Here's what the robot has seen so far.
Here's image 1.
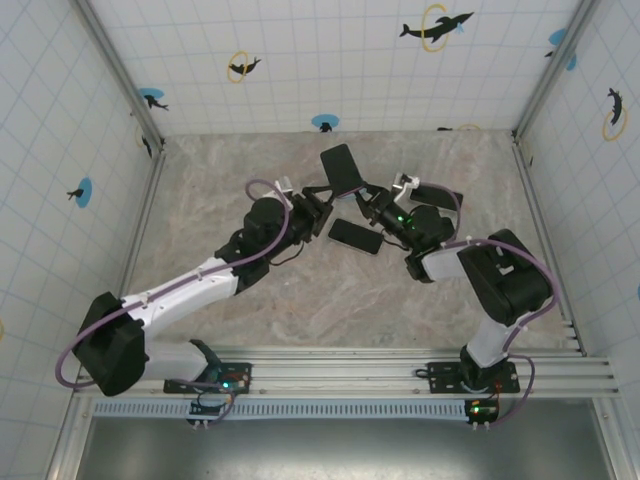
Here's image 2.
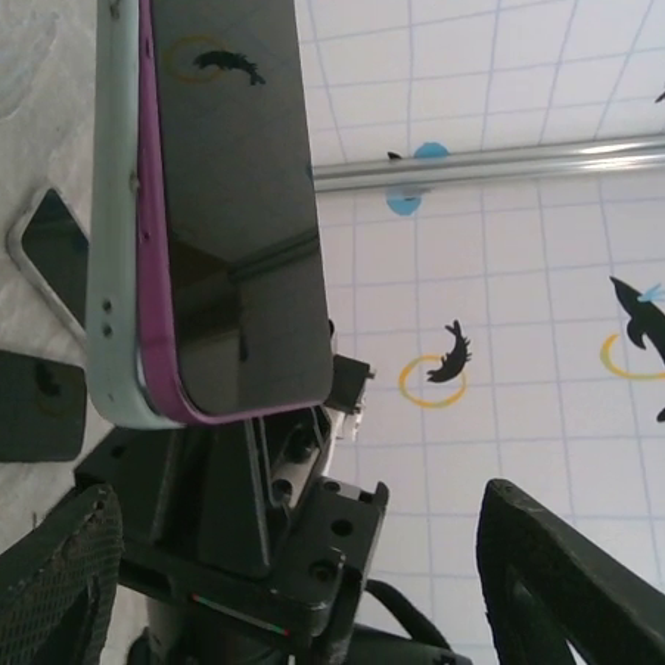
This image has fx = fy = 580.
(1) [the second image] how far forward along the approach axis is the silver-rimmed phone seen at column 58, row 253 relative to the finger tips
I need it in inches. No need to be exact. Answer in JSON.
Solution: {"value_in": 13}
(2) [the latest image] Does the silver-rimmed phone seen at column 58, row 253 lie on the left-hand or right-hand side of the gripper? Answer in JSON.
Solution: {"value": "left"}
